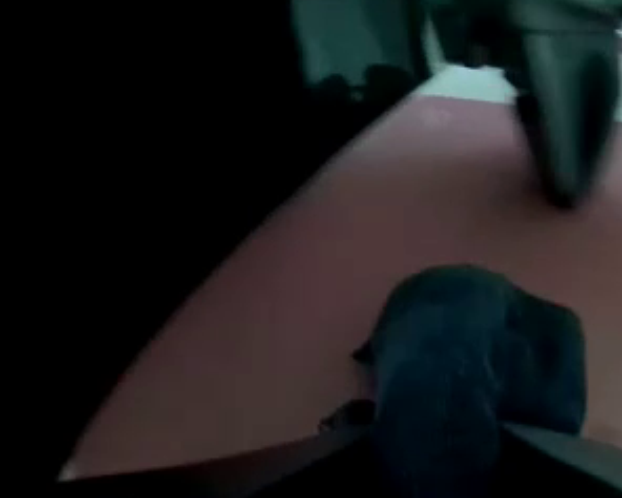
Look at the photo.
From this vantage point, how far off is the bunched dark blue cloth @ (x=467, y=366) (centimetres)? 8.4 centimetres
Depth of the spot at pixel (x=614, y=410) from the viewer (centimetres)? 7.3 centimetres
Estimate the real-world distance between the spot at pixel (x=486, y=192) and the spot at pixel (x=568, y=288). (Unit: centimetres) 9.3 centimetres
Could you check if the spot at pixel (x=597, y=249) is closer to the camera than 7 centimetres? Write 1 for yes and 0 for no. 0
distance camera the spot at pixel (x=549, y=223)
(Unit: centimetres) 14.9 centimetres
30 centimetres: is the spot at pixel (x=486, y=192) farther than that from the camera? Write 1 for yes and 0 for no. 0
